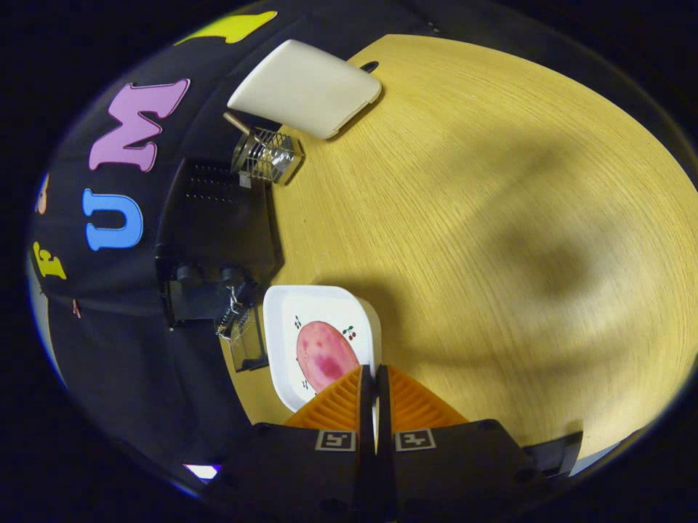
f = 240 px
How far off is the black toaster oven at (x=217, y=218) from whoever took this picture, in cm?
The z-distance from the camera to the black toaster oven at (x=217, y=218) is 32 cm.
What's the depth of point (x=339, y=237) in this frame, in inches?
In this image, the depth of point (x=339, y=237) is roughly 10 in.
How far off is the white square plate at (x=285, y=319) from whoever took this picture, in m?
The camera is separated from the white square plate at (x=285, y=319) by 0.26 m.
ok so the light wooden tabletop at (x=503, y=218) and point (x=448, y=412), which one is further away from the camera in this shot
When the light wooden tabletop at (x=503, y=218) and point (x=448, y=412) are compared by camera distance, the farther is the light wooden tabletop at (x=503, y=218).
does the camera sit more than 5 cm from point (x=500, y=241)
yes
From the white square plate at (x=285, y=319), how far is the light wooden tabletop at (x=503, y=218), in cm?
Measured point to point, the white square plate at (x=285, y=319) and the light wooden tabletop at (x=503, y=218) are 24 cm apart.
